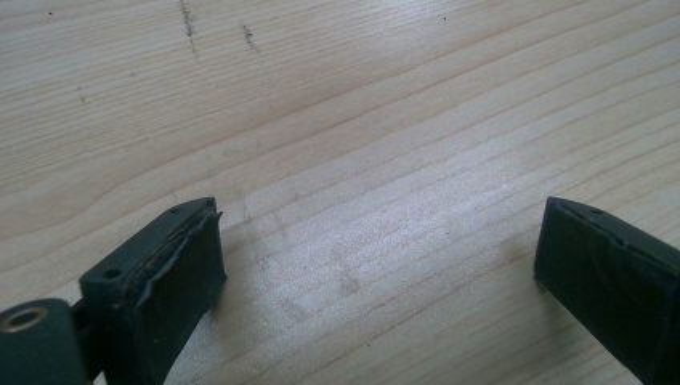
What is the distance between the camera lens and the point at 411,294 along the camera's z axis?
9.6 centimetres

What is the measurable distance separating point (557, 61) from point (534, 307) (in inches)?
3.63

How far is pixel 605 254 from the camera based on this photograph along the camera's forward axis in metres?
0.06

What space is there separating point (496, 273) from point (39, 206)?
14.0 cm

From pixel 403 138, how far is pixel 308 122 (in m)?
0.03

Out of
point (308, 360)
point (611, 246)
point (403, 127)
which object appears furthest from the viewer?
point (403, 127)

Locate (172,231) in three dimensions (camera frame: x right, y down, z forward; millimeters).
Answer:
(-33, 8, 68)

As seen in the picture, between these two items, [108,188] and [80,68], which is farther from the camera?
[80,68]

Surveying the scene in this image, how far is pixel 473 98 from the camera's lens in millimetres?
123

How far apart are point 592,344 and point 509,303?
0.02 meters

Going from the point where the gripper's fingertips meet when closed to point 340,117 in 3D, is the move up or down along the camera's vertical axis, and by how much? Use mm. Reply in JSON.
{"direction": "up", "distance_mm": 33}

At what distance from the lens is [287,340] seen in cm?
9.2

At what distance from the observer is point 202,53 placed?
0.13 meters

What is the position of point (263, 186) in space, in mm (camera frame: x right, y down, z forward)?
(-24, -2, 109)

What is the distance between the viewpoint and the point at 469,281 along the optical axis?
0.10 m

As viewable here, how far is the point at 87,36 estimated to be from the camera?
0.449 ft

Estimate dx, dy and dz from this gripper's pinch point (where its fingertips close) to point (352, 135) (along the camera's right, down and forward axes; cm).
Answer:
(-0.6, -2.7, 0.3)

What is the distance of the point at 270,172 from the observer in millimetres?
111

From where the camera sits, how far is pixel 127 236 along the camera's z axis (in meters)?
0.10

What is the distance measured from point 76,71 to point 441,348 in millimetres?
158

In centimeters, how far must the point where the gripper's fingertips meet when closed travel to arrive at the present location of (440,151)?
3.1

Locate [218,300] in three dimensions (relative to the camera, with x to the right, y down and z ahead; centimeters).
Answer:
(-3.4, 3.0, 9.6)

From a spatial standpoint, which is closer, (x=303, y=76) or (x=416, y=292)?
(x=416, y=292)

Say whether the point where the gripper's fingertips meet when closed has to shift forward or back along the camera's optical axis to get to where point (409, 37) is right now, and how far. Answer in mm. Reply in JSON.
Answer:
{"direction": "forward", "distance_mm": 21}

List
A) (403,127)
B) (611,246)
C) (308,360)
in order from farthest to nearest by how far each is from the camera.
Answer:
(403,127) > (308,360) > (611,246)

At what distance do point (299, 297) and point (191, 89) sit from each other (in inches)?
3.31
